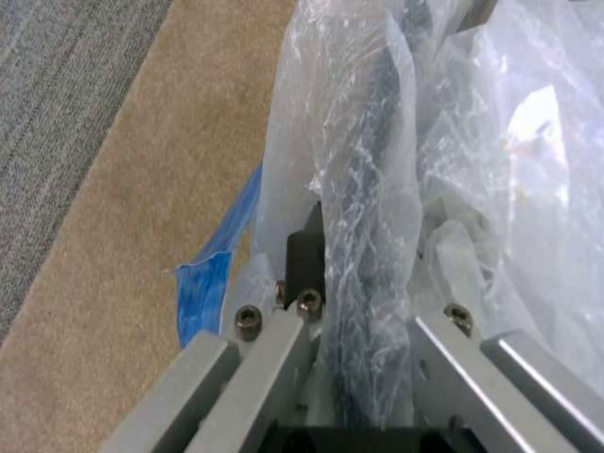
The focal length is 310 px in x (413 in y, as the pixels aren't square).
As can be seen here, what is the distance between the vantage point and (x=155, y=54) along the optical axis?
1.453ft

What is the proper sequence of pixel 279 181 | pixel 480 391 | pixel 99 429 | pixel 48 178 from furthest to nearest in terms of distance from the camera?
1. pixel 48 178
2. pixel 99 429
3. pixel 279 181
4. pixel 480 391

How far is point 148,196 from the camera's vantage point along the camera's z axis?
40.6cm

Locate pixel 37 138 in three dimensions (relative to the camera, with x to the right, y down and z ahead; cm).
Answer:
(-36.2, -9.4, 41.8)

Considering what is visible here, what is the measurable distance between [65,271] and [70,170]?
0.104 metres

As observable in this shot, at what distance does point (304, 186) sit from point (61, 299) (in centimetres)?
39.1

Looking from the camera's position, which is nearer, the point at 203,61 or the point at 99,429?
the point at 99,429

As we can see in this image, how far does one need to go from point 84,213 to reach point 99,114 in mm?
108

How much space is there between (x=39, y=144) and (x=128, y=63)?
14.5 cm

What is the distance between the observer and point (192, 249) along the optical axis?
395mm

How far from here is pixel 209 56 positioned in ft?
1.453

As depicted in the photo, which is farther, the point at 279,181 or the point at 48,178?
the point at 48,178

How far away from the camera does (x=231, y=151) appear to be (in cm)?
42.1

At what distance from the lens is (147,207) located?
0.403 metres

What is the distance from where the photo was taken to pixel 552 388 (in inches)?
2.72

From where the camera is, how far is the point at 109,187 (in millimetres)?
407

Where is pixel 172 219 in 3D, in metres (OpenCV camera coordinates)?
(-0.168, -0.009, 0.402)

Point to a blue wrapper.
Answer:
[208, 283]
